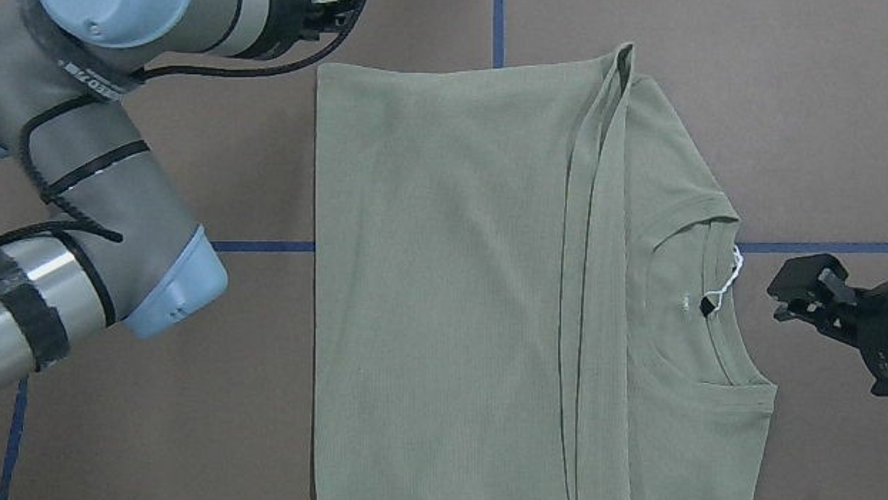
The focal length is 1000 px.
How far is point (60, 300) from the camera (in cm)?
59.8
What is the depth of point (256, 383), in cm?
85.3
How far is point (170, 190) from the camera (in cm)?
65.5
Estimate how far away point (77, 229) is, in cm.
61.5
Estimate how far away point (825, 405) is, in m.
0.852
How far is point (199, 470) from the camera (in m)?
0.824
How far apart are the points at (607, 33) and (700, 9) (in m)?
0.097
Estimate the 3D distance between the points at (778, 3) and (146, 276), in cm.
68.5
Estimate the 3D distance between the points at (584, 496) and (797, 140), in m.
0.402
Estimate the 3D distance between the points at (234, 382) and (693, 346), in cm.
39.4
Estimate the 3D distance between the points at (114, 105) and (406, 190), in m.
0.303
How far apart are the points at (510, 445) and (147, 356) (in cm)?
32.2
